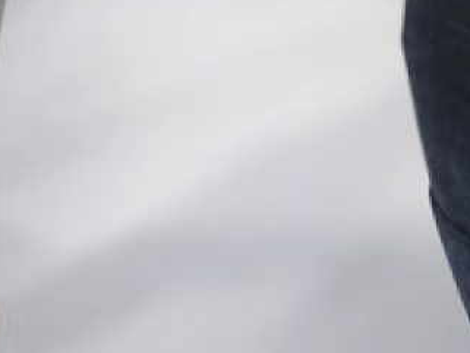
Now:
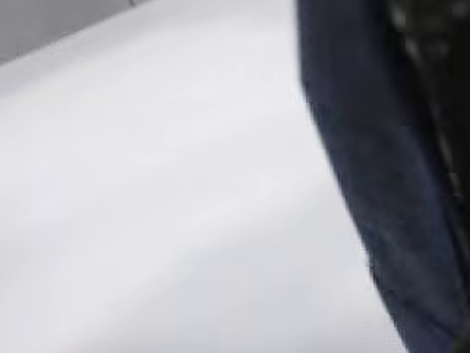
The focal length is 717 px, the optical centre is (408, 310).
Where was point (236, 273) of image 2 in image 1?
[289, 177]
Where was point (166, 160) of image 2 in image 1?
[227, 65]
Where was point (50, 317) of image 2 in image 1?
[121, 198]
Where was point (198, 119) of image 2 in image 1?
[258, 28]
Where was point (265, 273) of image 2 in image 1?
[316, 180]
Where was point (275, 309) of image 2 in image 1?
[324, 213]
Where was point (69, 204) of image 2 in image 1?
[135, 97]
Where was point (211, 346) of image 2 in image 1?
[265, 238]
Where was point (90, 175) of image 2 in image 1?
[154, 71]
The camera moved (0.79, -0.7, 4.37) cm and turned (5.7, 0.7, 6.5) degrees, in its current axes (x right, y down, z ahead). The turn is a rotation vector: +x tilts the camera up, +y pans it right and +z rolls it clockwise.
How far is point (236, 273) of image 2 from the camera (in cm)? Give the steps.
In image 1: (289, 177)
Lens distortion: small
With the camera's turn undone = (289, 177) rotated by (-5.7, -0.7, -6.5) degrees = (271, 264)
Shift in x = 271 - 236 = 35 px
Pixels from centre = 271 - 408 = -137 px
Depth = (focal length * move right - pixels from centre * move ahead) / shift = (717 * 0.79 - (-137) * 4.37) / 35 = (566.43 - (-598.69)) / 35 = 1165.12 / 35 = 33.3 cm
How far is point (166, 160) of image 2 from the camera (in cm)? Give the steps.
In image 1: (227, 65)
Lens distortion: small
With the camera's turn undone = (227, 65) rotated by (-5.7, -0.7, -6.5) degrees = (201, 163)
Shift in x = 201 - 166 = 35 px
Pixels from centre = 201 - 408 = -207 px
Depth = (focal length * move right - pixels from centre * move ahead) / shift = (717 * 0.79 - (-207) * 4.37) / 35 = (566.43 - (-904.59)) / 35 = 1471.02 / 35 = 42.0 cm
